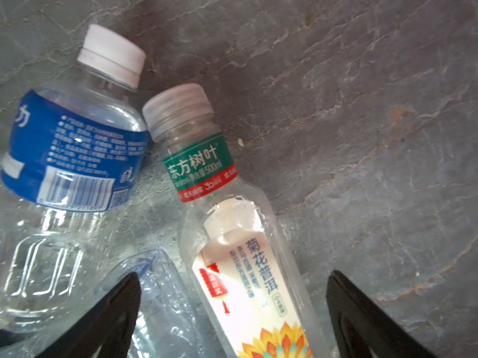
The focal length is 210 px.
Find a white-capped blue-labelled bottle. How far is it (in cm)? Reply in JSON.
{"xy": [72, 160], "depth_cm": 10.1}
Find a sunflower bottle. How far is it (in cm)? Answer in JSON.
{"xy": [238, 258], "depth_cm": 11.4}
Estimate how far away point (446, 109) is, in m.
0.171
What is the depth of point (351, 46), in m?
0.160
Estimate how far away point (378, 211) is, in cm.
18.0
